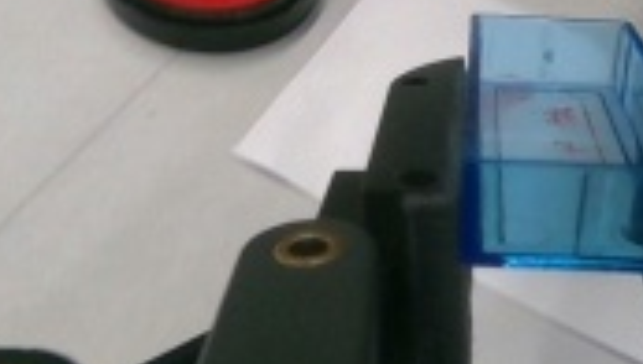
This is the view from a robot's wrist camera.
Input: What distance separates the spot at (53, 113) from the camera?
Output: ~24.8cm.
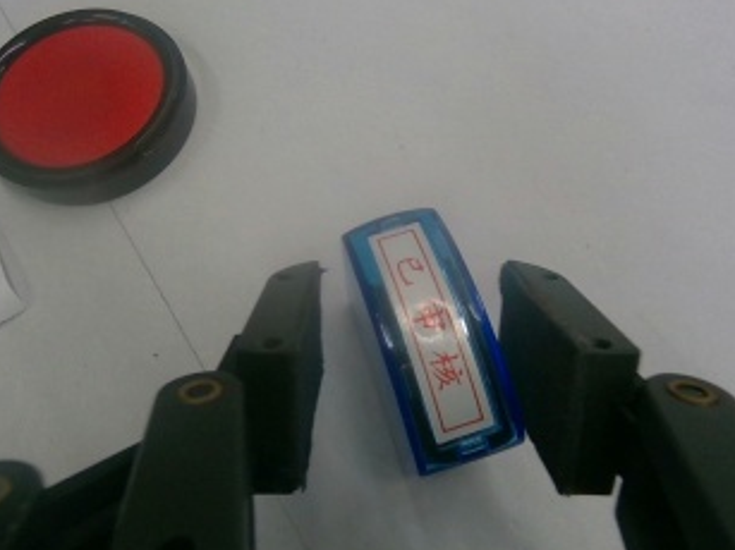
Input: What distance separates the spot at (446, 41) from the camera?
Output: ~18.1cm.
